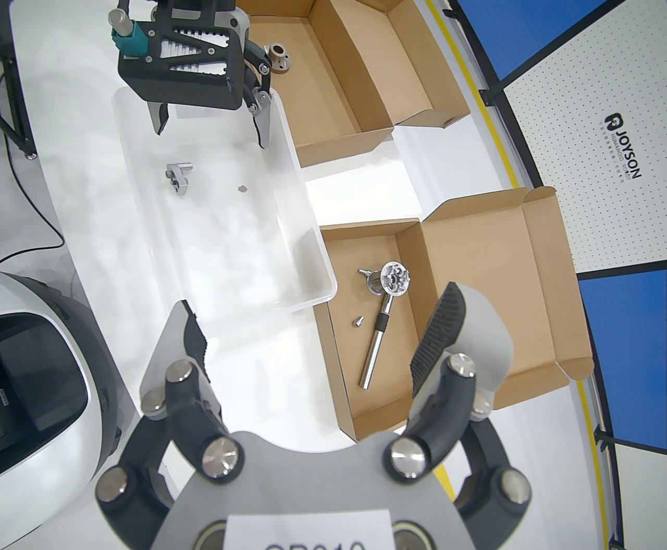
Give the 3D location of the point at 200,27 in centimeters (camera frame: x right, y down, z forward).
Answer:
(-7.1, -13.9, 13.0)

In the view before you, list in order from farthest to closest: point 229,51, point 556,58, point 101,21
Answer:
point 556,58, point 101,21, point 229,51

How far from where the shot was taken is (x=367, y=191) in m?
0.492

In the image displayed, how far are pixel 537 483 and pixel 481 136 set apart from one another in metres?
2.002

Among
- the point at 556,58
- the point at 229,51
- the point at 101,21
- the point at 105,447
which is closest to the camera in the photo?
the point at 229,51

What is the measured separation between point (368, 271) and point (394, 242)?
0.299 ft

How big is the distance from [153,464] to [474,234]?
51.7 cm

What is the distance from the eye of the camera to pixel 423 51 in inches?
21.04

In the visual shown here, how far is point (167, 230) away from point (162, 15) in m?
0.272

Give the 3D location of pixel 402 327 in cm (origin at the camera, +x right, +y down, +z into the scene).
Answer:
(14.4, 10.9, 47.1)

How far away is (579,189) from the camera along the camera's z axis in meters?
1.275

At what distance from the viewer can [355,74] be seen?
46.5cm

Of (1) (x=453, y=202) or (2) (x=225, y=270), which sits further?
(1) (x=453, y=202)

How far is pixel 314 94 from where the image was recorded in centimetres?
47.6

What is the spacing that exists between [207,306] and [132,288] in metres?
0.096

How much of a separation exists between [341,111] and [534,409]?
1718 millimetres

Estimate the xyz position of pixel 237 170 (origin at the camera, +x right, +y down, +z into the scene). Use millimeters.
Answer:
(-142, -162, 398)

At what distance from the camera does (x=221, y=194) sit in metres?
0.384

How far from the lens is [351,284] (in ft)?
1.468

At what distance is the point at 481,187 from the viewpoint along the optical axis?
1.382m

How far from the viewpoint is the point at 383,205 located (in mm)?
504

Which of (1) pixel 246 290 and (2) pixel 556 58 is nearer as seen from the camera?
(1) pixel 246 290

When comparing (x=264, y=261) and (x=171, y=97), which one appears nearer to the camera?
(x=171, y=97)
